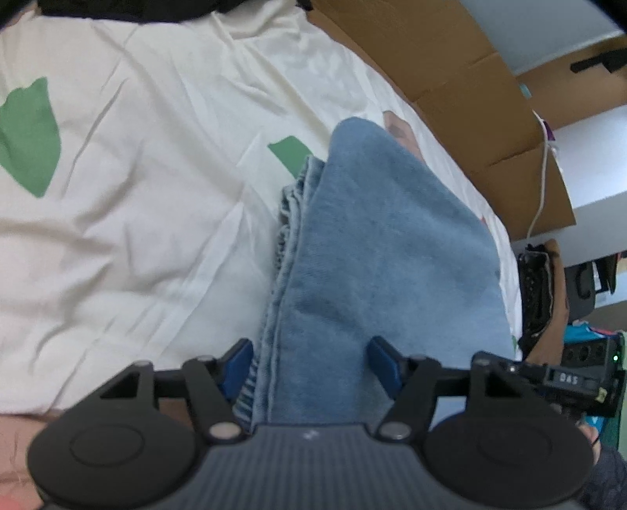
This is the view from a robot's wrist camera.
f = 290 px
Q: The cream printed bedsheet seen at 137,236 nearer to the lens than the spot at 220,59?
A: yes
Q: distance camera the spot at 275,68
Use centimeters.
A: Around 20.5 cm.
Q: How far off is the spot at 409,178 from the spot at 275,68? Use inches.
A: Close to 6.2 in.
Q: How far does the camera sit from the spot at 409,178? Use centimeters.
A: About 16.9 cm from the camera.
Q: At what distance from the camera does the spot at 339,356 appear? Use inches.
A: I'd say 5.0 in.
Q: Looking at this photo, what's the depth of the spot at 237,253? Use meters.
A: Somewhere near 0.167 m.
